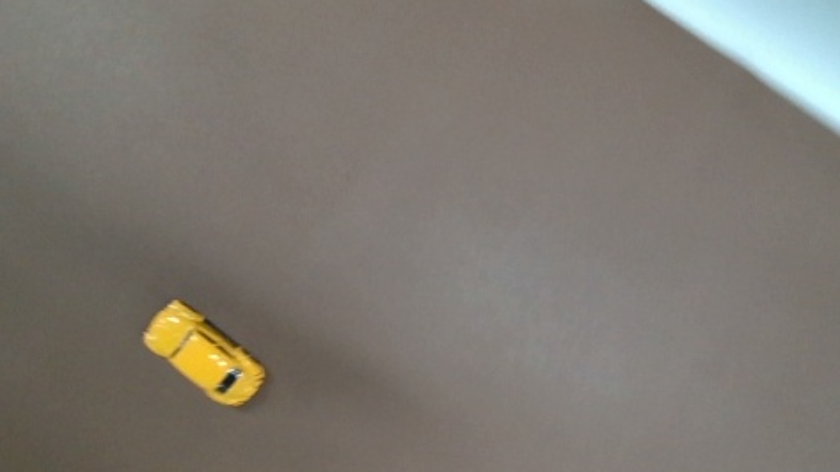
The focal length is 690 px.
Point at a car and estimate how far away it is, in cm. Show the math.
Location: (205, 355)
Opposite edges: (154, 316), (254, 395)
Size in the image = √((254 - 154)² + (395 - 316)²) = 127 px
True size ≈ 10.8 cm
Distance = focal length · true size / size in the image = 690 · 10.8 / 127 = 58.7 cm
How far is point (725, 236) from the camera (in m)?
0.611
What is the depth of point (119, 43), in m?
0.614
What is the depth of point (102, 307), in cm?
60.6
